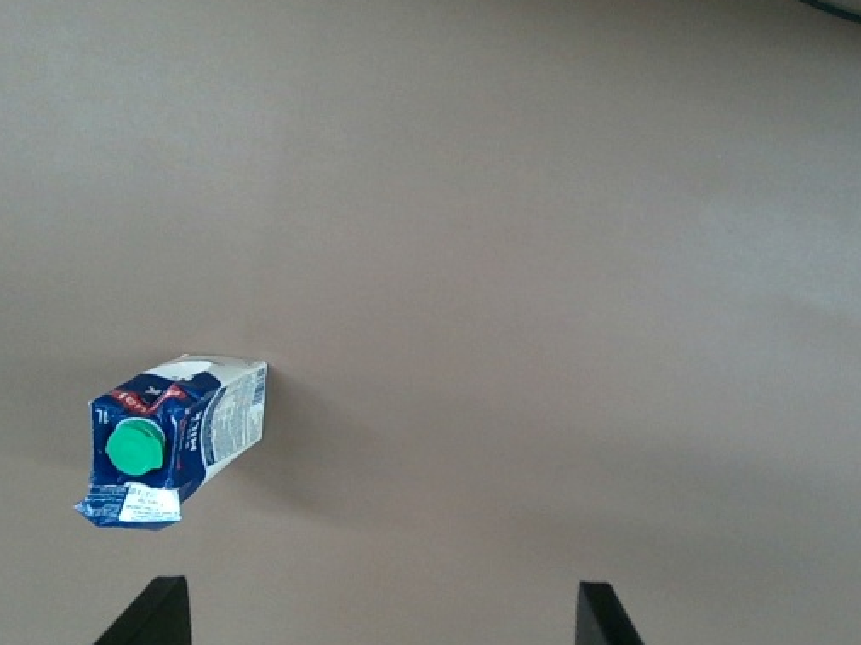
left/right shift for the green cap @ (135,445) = 16 cm left
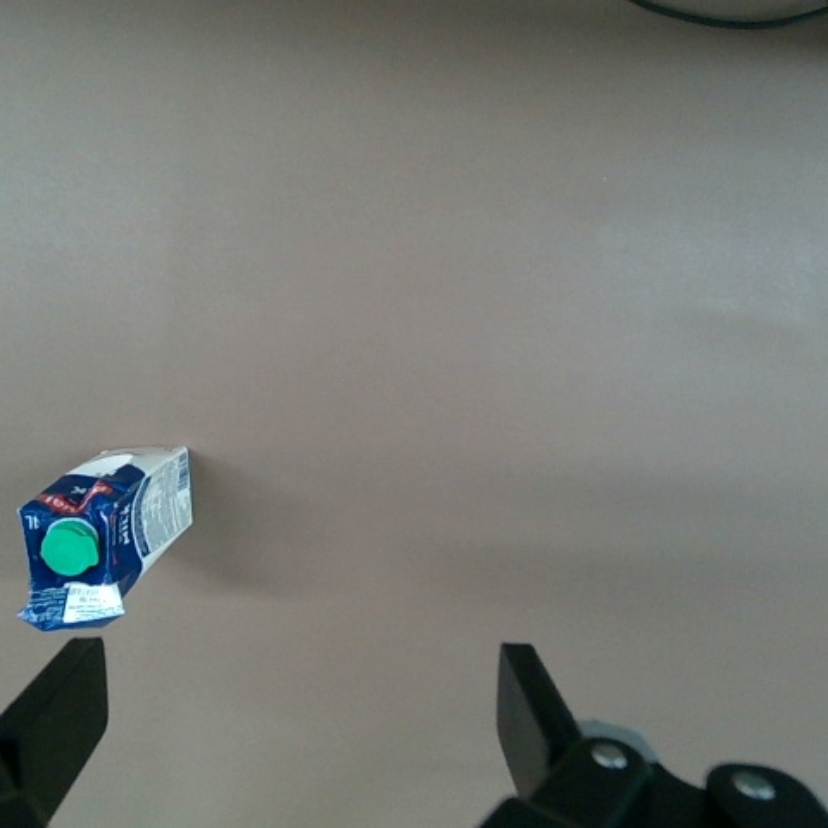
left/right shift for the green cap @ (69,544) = 15 cm left
